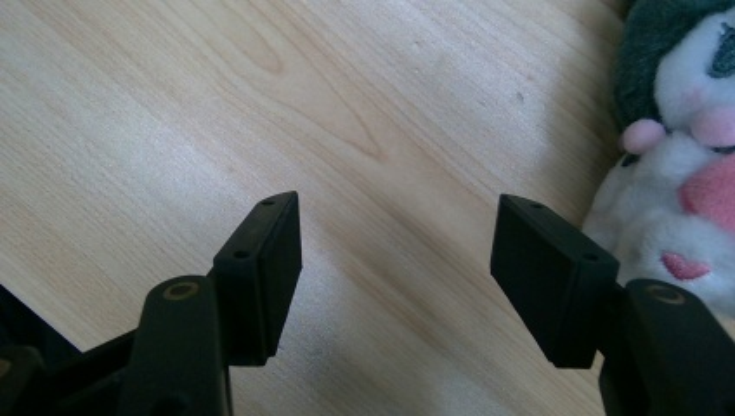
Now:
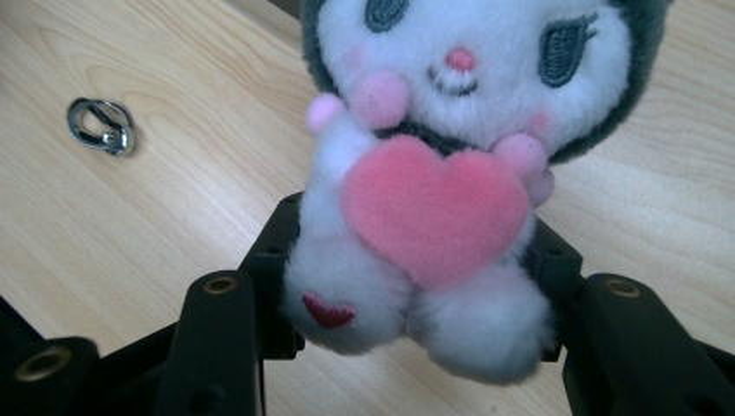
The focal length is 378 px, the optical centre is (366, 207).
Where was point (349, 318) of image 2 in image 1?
moved
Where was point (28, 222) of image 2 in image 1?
out of view
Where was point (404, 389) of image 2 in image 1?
[444, 287]
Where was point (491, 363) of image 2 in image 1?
moved
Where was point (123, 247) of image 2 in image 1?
[42, 89]
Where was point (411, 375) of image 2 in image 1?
[454, 270]
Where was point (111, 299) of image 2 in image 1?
[26, 164]
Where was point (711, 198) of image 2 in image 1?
out of view
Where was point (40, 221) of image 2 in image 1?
out of view
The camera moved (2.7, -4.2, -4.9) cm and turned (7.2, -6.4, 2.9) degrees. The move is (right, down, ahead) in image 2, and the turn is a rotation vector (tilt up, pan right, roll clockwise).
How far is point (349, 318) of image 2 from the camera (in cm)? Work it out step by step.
Same point in image 1: it moved, so can't triangulate
Estimated depth ~ 6.8 cm
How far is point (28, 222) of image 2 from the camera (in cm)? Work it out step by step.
Same point in image 1: out of view, so can't triangulate
Estimated depth ~ 22.0 cm
